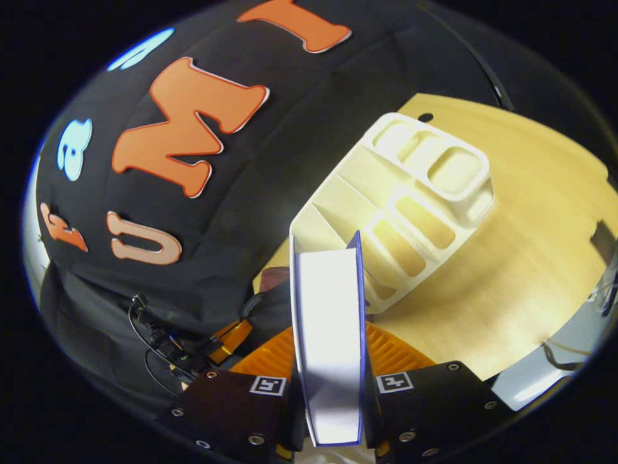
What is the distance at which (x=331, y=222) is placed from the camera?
0.447 m

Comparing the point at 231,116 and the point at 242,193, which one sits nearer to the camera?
the point at 231,116

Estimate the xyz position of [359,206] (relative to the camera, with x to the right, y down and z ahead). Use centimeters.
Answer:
(11.1, -6.4, 44.3)

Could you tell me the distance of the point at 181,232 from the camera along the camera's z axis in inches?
22.37

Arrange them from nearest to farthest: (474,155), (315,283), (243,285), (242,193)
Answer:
(315,283)
(474,155)
(242,193)
(243,285)

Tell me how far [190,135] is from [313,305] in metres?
0.503

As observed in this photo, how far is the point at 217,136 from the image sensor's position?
417 millimetres

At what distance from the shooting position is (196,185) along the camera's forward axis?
0.494 metres

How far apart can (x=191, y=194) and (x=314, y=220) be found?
0.363m

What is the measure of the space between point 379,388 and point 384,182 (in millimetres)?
431

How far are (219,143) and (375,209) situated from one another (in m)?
0.426

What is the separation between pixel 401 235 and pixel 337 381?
39.7 cm

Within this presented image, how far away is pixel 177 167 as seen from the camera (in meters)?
0.432

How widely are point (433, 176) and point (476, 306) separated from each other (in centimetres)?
26.6

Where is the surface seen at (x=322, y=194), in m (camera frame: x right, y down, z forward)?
(0.027, -0.084, 0.398)

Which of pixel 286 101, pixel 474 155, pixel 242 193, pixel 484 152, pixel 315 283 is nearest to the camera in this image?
pixel 315 283

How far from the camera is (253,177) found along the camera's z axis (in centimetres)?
55.7

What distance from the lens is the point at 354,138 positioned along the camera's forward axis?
569 mm

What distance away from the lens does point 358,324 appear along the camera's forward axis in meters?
0.103

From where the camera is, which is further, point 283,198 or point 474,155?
point 283,198

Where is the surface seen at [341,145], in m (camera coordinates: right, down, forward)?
(0.095, -0.299, 0.576)

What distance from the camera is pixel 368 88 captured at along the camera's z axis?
445mm
